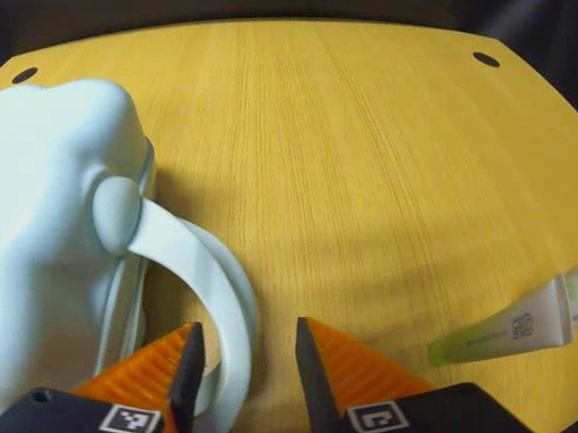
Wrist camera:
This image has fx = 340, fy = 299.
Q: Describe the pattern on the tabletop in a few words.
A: Fine, straight wood grain
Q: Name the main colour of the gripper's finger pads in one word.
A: Orange
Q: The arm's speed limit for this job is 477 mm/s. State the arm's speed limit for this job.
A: The arm's speed limit is 477 mm/s.
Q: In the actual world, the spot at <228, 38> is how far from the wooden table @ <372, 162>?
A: 33.8 centimeters or so.
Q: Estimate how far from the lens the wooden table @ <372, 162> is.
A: The camera is 28.9 centimeters from the wooden table @ <372, 162>.
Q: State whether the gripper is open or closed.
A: The gripper is open, with a gap between its two fingers.
